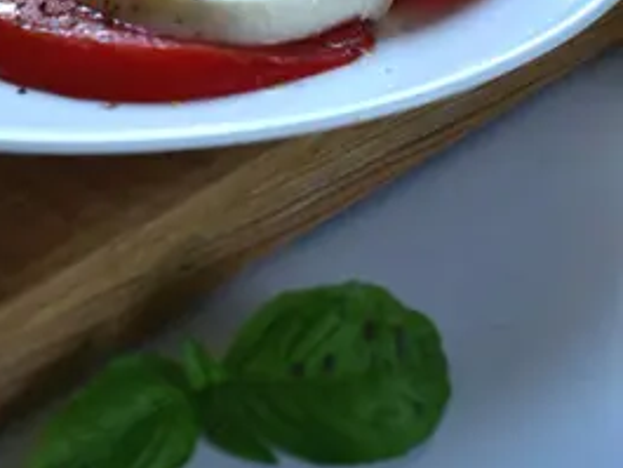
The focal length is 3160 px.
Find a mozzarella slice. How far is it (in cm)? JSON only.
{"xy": [198, 12], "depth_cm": 62.1}
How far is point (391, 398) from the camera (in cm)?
59.1
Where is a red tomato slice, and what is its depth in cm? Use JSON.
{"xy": [118, 50], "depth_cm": 61.4}
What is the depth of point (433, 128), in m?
0.670
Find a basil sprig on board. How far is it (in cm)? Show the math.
Location: (255, 396)
Edges: (29, 462), (443, 349)
Span in pixels = sqrt((443 - 29)**2 + (462 - 349)**2) = 429 px
Physical span ~ 8.0 cm
Distance from the camera = focal length * physical span / span in pixels = 3160 * 8.0 / 429 = 58.9 cm
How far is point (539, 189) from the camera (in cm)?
66.8
